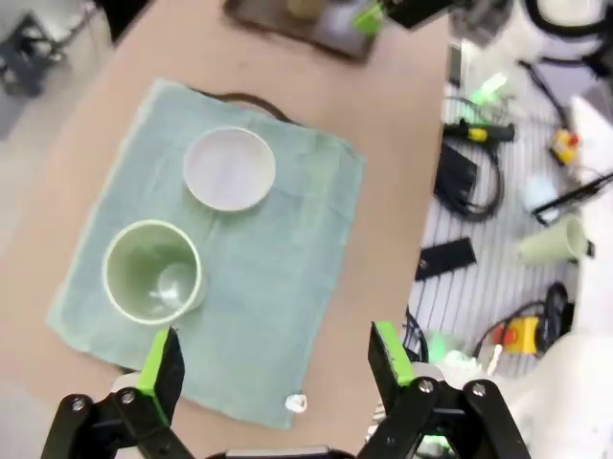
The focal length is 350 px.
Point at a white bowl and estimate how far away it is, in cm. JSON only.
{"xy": [228, 166], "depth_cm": 46.6}
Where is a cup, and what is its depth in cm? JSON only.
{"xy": [562, 241], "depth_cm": 56.6}
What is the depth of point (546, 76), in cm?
173.7
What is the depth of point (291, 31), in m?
0.542
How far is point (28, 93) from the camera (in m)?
1.308
